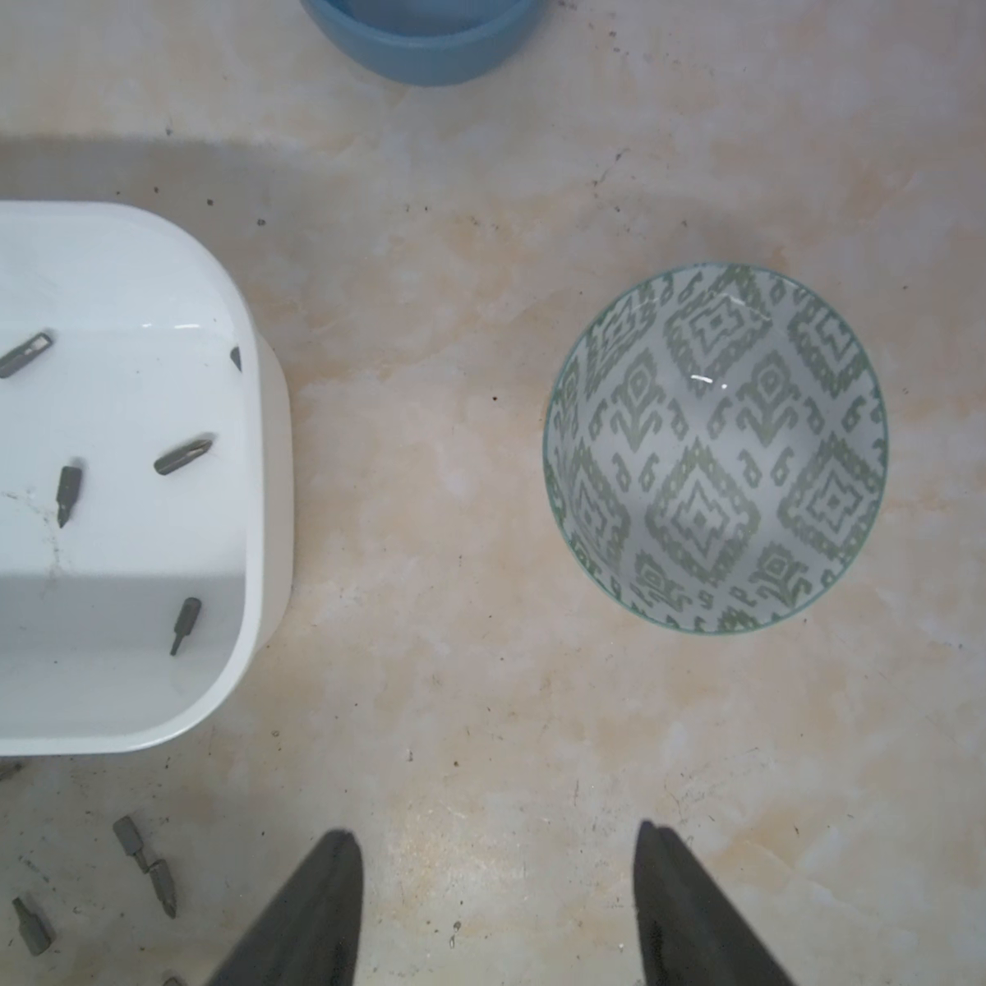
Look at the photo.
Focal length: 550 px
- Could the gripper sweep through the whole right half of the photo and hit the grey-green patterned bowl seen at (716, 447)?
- Yes.
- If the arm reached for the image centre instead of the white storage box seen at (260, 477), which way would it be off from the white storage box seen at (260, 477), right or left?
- Right.
